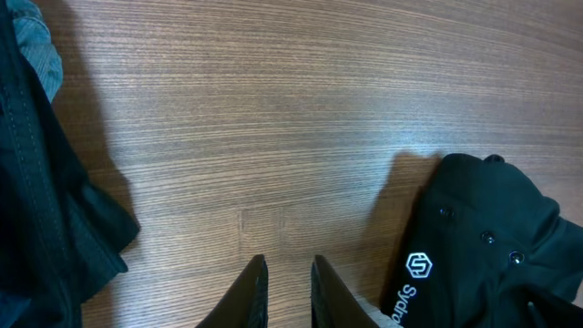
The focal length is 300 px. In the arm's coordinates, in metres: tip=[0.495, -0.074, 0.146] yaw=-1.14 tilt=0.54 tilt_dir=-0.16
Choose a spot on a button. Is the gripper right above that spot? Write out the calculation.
Button: at (486, 236)
Where the gripper would land: (230, 203)
Gap right in the picture: about 0.213 m
Gap up in the picture: about -0.030 m
Picture right, in the arm's axes = (cos(yaw), sin(yaw)) = (cos(-1.14), sin(-1.14)) = (0.418, -0.909)
Picture up, in the arm's axes = (-sin(yaw), cos(yaw)) = (0.909, 0.418)
Move = gap right * picture right + gap up * picture up = 0.213 * (0.418, -0.909) + (-0.030) * (0.909, 0.418) = (0.062, -0.206) m
Target = tip + move = (0.495, -0.074) + (0.062, -0.206) = (0.557, -0.280) m
Distance to move = sqrt(0.062^2 + (-0.206)^2) = 0.215 m
Lined up (within 0.02 m)? 0.215 >= 0.02, so no
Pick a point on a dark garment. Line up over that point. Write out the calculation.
Dark garment: at (67, 229)
Where the gripper would land: (230, 203)
Gap right in the picture: about -0.098 m
Gap up in the picture: about -0.005 m
Picture right, in the arm's axes = (cos(yaw), sin(yaw)) = (cos(-1.14), sin(-1.14)) = (0.418, -0.909)
Picture up, in the arm's axes = (-sin(yaw), cos(yaw)) = (0.909, 0.418)
Move = gap right * picture right + gap up * picture up = -0.098 * (0.418, -0.909) + (-0.005) * (0.909, 0.418) = (-0.046, 0.087) m
Target = tip + move = (0.495, -0.074) + (-0.046, 0.087) = (0.449, 0.013) m
Distance to move = sqrt((-0.046)^2 + 0.087^2) = 0.098 m
Lined up already (within 0.02 m)? 0.098 >= 0.02, so no
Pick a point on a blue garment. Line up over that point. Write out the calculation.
Blue garment: at (31, 30)
Where the gripper would land: (230, 203)
Gap right in the picture: about -0.125 m
Gap up in the picture: about 0.115 m
Picture right, in the arm's axes = (cos(yaw), sin(yaw)) = (cos(-1.14), sin(-1.14)) = (0.418, -0.909)
Picture up, in the arm's axes = (-sin(yaw), cos(yaw)) = (0.909, 0.418)
Move = gap right * picture right + gap up * picture up = -0.125 * (0.418, -0.909) + 0.115 * (0.909, 0.418) = (0.052, 0.162) m
Target = tip + move = (0.495, -0.074) + (0.052, 0.162) = (0.547, 0.088) m
Distance to move = sqrt(0.052^2 + 0.162^2) = 0.170 m
Lined up already (within 0.02 m)? 0.170 >= 0.02, so no
